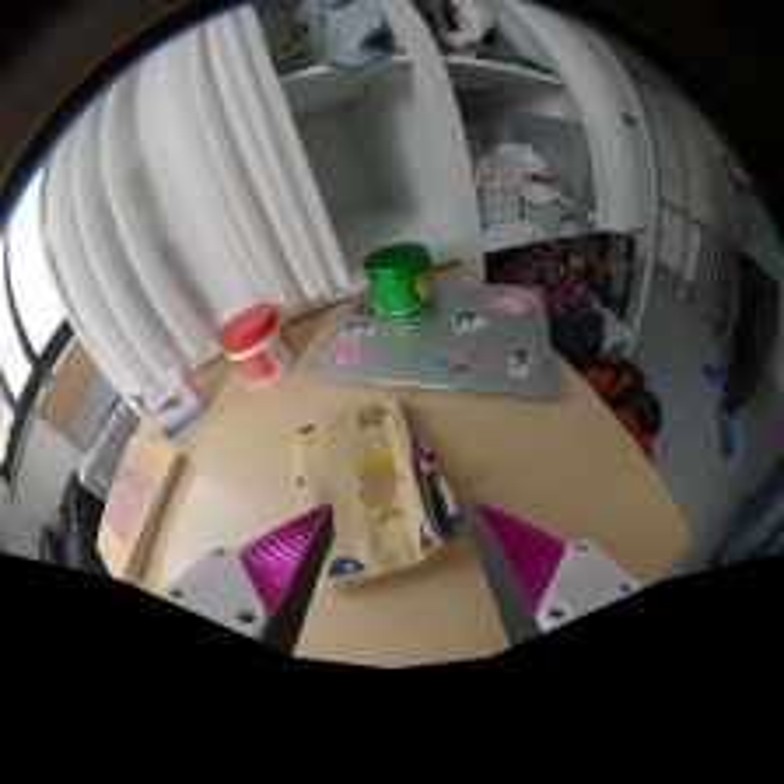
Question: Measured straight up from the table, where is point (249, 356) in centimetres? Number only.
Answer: 5.5

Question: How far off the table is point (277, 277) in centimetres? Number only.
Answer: 11.5

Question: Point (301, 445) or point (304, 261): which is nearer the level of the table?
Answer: point (301, 445)

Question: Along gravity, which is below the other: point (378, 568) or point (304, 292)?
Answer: point (378, 568)

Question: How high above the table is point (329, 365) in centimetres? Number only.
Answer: 1.5

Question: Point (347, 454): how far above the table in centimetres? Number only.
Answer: 1.6

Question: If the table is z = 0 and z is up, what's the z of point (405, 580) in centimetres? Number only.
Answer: 0.0

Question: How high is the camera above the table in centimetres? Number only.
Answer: 25.8

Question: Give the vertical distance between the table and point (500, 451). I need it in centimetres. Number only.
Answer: 0.0

